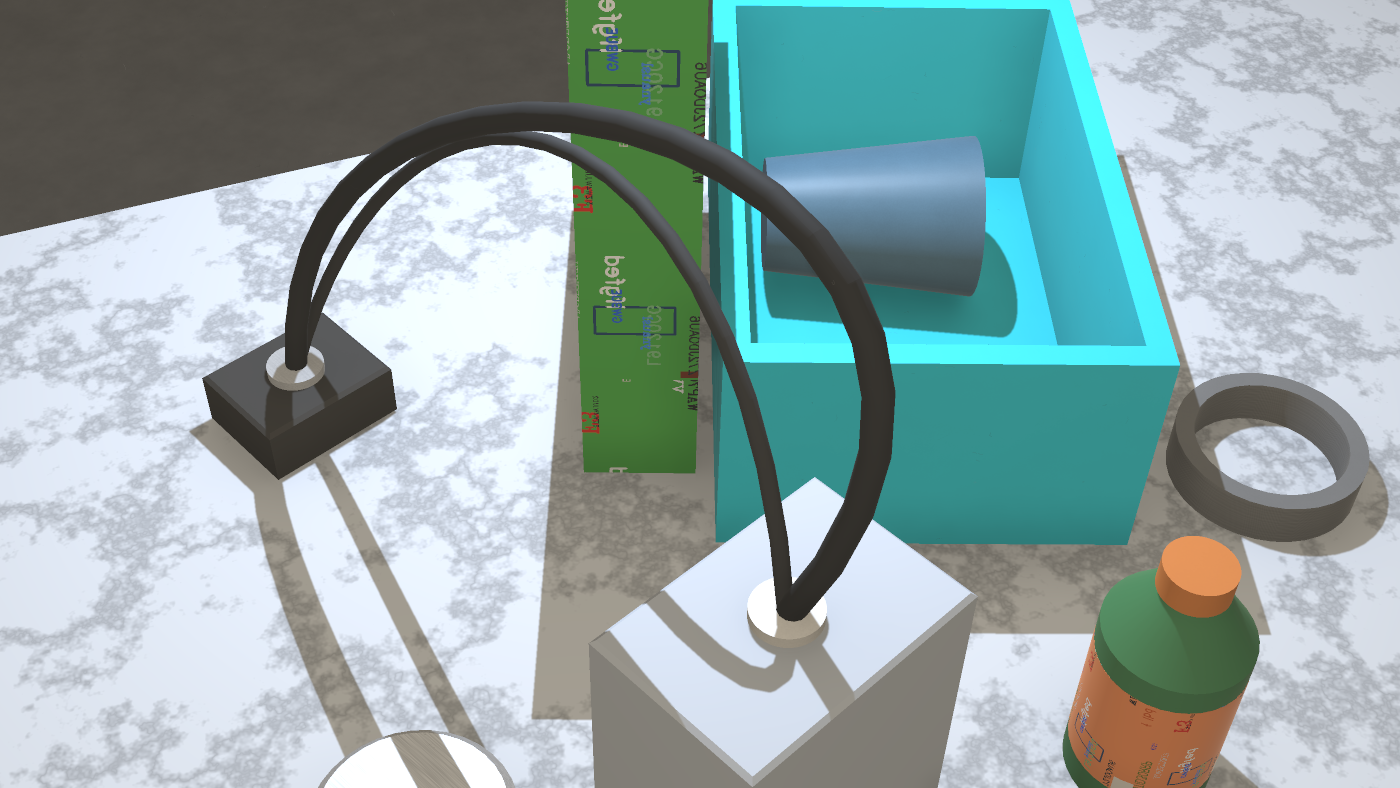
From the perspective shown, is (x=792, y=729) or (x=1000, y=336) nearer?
(x=792, y=729)

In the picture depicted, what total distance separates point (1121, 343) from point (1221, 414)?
0.123 m

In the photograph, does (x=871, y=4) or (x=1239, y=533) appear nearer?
(x=1239, y=533)

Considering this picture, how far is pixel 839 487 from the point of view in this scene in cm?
80.8

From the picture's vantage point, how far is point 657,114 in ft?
2.342

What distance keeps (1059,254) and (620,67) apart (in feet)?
1.088

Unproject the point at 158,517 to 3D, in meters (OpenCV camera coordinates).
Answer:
(-0.263, 0.060, 0.839)

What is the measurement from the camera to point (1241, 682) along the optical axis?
673 millimetres

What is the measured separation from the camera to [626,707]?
620mm

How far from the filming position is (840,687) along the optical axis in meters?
0.602

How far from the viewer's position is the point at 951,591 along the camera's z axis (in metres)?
0.634

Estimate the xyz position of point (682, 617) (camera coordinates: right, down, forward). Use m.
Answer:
(-0.006, 0.081, 0.623)

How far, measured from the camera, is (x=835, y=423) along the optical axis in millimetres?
778

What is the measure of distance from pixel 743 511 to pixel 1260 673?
0.247 meters

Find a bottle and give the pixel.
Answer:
(1163,673)

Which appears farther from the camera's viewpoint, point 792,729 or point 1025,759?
point 1025,759

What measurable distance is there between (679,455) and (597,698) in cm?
23.8

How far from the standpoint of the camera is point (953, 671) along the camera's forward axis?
660mm
